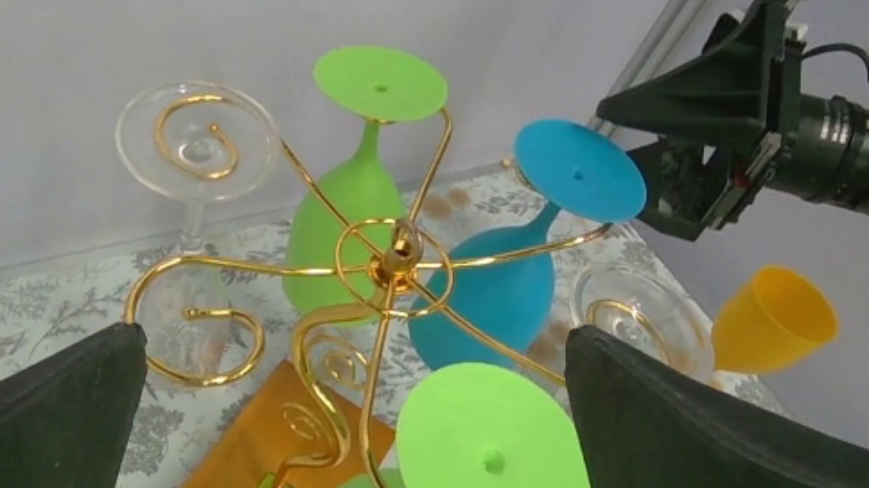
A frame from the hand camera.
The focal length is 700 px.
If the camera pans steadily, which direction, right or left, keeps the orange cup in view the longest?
Right

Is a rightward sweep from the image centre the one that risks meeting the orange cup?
Yes

